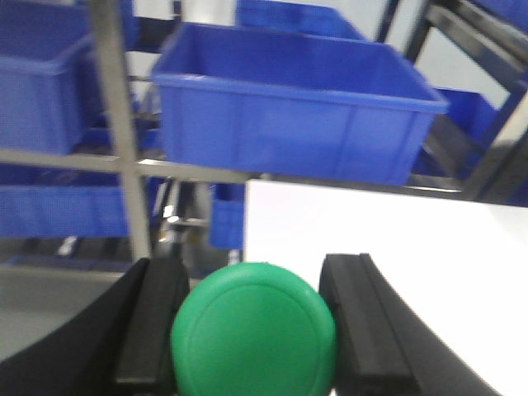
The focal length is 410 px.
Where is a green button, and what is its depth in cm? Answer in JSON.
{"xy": [254, 329], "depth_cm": 9.2}
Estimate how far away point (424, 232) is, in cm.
62.7
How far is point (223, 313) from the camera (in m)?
0.093
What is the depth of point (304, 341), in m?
0.092
